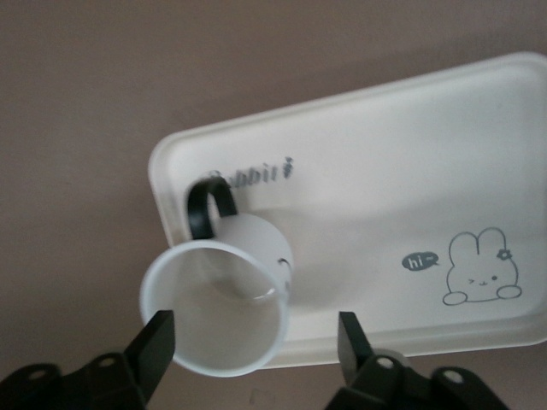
> Scanning the image from left to right, is the cup passed before the bear drawing?
A: no
B: yes
B
> Would the claim 'the bear drawing sits to the left of the cup from the camera's view' be a mistake?
A: yes
B: no
A
> If the tray near (x=384, y=172) is the target, which direction of camera turn would worsen the aim, right or left?
A: left
B: right
A
> After spinning the image half a turn, is the tray near (x=384, y=172) on the left-hand side?
A: yes
B: no
A
